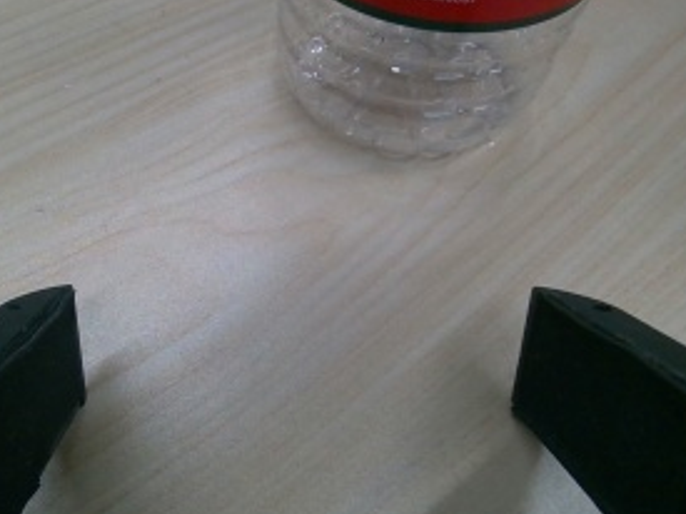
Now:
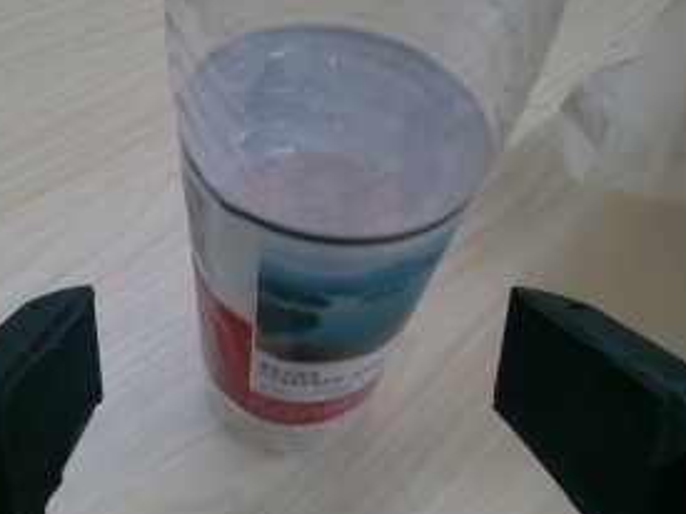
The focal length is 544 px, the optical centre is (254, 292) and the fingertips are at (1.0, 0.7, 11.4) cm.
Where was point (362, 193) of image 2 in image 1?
out of view
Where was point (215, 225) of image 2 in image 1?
out of view
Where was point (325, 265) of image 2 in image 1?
out of view
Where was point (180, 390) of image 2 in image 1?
[242, 91]
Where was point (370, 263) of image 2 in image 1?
out of view
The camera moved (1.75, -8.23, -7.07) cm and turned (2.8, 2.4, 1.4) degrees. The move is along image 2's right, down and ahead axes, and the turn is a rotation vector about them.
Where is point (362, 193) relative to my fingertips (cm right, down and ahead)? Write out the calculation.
Same point in image 1: out of view, so can't triangulate
Depth by eye: about 9.8 cm
Right of the camera = (x - centre x) * depth / focal length = (362 - 254) * 9.8 / 544 = 1.9 cm
Down from the camera = (y - centre y) * depth / focal length = (193 - 292) * 9.8 / 544 = -1.8 cm
From the fingertips = (right, down, depth) - fingertips = (1.9, -1.8, 9.8) - (1.0, 0.7, 11.4) = (0.9, -2.5, -1.6) cm
Between the fingers? no
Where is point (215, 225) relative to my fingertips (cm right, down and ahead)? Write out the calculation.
Same point in image 1: out of view, so can't triangulate
Depth by eye: about 11.2 cm
Right of the camera = (x - centre x) * depth / focal length = (215 - 254) * 11.2 / 544 = -0.8 cm
Down from the camera = (y - centre y) * depth / focal length = (225 - 292) * 11.2 / 544 = -1.4 cm
From the fingertips = (right, down, depth) - fingertips = (-0.8, -1.4, 11.2) - (1.0, 0.7, 11.4) = (-1.8, -2.1, -0.2) cm
Between the fingers? no
